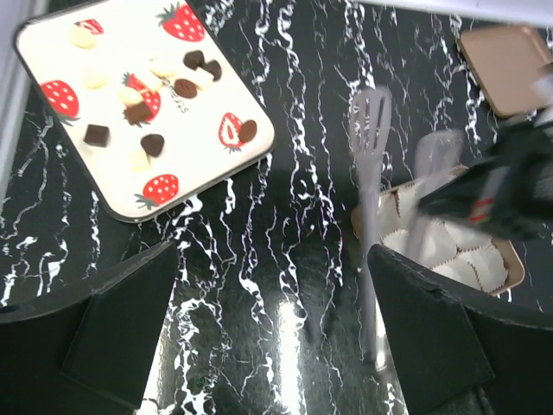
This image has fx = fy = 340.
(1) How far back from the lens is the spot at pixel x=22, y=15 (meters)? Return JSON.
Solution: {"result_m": 0.51}
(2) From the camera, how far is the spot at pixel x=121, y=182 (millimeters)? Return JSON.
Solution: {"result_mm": 453}
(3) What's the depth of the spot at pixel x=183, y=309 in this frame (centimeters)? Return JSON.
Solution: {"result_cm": 43}
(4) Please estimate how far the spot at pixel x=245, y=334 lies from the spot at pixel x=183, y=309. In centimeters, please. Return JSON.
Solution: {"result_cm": 9}
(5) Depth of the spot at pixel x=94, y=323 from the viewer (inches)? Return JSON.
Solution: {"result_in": 3}
